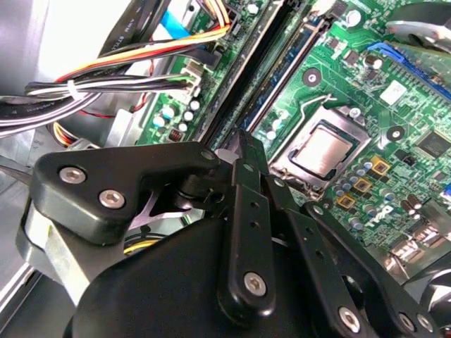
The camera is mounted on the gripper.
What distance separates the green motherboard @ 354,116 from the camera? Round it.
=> Roughly 19 centimeters.
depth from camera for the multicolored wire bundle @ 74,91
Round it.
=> Roughly 13 centimeters.
